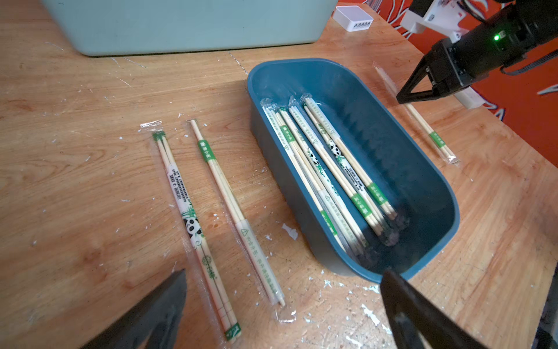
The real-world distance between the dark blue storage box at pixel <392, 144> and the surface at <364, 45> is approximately 34.0 centimetres.
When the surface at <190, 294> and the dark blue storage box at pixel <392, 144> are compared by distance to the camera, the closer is the surface at <190, 294>.
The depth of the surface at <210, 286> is 16.2 centimetres.
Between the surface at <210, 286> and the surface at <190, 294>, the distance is 1.6 centimetres.
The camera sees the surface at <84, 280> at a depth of 14.5 centimetres.
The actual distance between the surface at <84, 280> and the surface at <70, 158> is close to 10.8 centimetres.
